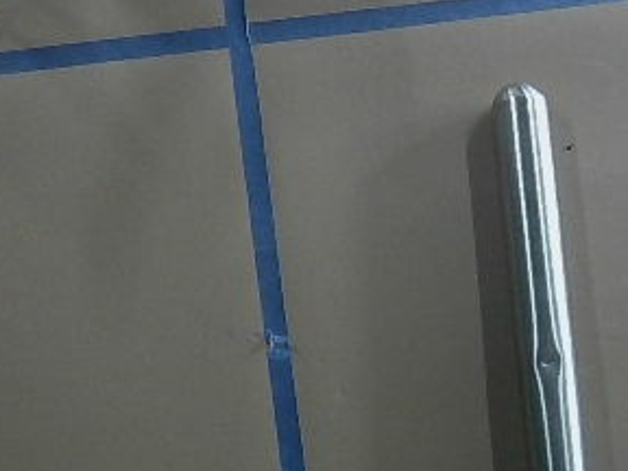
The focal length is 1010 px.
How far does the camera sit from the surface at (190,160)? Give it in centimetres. about 44.4 centimetres
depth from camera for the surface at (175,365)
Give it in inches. about 17.2 inches
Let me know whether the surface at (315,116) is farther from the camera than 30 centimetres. yes
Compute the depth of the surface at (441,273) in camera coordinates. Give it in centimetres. about 43.3 centimetres
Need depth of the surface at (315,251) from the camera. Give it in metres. about 0.438 metres
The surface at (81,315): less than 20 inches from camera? yes
